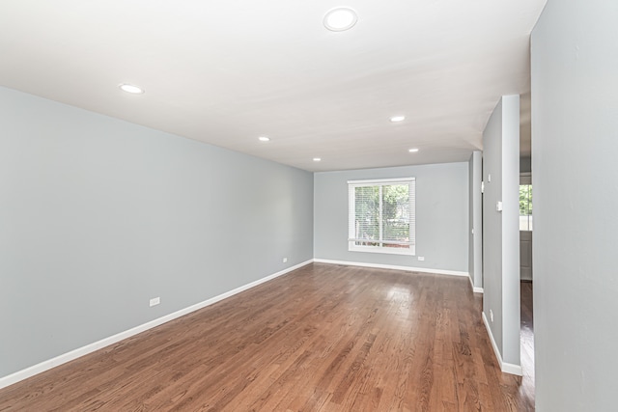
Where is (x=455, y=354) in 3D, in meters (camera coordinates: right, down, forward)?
(1.45, 1.48, 2.65)

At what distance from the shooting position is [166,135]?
3512 millimetres

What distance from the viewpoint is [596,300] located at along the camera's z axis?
35.5 inches

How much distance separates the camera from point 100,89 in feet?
7.33

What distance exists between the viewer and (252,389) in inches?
84.7

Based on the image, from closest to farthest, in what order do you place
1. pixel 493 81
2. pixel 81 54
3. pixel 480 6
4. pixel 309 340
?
1. pixel 480 6
2. pixel 81 54
3. pixel 493 81
4. pixel 309 340

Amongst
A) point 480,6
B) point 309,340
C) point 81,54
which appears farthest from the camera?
point 309,340

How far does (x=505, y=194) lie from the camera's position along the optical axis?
237 cm

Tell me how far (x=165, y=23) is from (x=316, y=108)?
4.87 feet

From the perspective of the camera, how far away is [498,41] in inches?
62.2

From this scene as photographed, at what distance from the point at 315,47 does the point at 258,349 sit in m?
2.77

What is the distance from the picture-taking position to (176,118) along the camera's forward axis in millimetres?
2947

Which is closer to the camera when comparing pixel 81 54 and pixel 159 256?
pixel 81 54

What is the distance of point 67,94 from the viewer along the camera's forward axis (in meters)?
2.33

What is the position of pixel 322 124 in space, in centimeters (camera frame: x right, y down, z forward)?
(16, -97, 318)

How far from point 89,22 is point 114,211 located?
6.79ft

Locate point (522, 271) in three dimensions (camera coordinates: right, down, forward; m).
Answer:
(4.49, 1.38, 5.59)

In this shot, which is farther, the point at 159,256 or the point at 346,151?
the point at 346,151

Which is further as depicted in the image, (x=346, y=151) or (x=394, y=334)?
(x=346, y=151)

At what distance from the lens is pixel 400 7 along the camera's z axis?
4.28ft

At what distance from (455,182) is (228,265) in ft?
15.9

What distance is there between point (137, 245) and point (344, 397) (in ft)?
8.98

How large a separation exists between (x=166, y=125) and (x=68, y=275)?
186 cm
